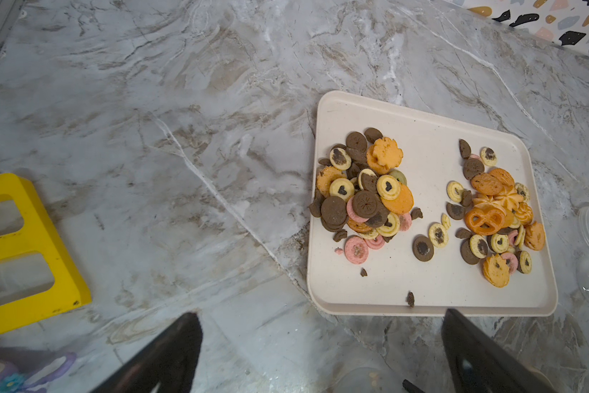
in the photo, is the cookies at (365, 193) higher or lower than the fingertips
higher
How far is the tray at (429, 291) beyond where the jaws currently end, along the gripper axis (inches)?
6.2 in
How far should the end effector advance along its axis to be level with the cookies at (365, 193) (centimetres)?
18.4 cm
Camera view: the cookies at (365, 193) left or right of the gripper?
right
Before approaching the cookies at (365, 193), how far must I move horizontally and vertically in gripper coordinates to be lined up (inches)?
2.0 in right, 1.8 in down
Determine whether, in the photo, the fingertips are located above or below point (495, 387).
above
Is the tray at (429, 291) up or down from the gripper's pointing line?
down
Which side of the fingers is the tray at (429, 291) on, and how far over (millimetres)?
138 mm right
